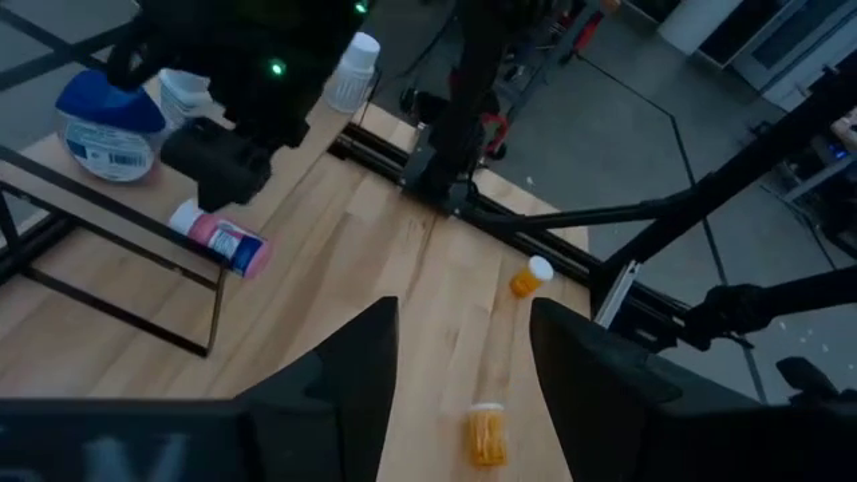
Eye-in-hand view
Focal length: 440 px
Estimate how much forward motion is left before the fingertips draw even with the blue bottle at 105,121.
Roughly 9.6 inches.
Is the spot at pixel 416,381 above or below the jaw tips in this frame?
Below.
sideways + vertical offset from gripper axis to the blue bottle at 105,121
10.3 inches to the left, 1.3 inches up.
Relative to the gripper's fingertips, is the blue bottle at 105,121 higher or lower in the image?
Higher.
